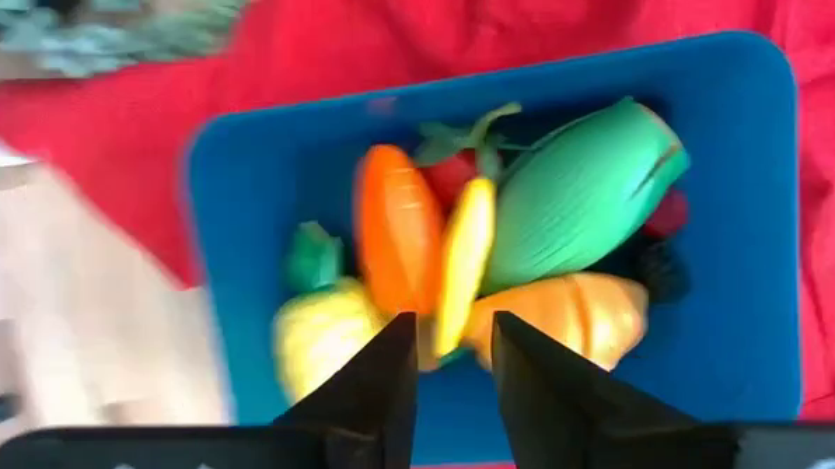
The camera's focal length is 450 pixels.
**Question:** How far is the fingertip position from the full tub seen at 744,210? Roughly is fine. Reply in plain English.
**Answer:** The gap from the gripper tips to the full tub seen at 744,210 is around 11 centimetres.

